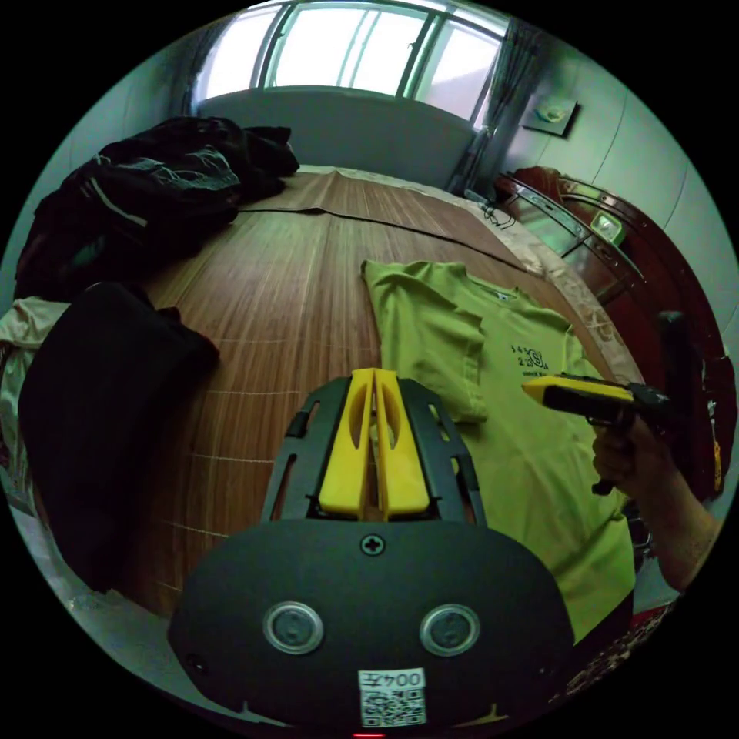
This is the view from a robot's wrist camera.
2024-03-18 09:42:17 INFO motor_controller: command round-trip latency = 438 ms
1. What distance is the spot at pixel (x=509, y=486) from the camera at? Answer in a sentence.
I'd say 10.2 in.
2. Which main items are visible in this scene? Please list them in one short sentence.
The scene shows a yellow-green shirt, dark clothing, a slatted mat, a window with curtains, a picture on the wall, and a hand holding a black and yellow gripper.
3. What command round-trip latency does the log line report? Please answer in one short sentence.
The reported command round-trip latency is 438 ms.
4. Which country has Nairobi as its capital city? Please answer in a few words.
Kenya
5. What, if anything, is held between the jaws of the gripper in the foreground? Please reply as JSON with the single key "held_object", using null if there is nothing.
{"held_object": null}
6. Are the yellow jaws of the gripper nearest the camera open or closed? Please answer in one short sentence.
The jaws of the gripper appear to be closed.
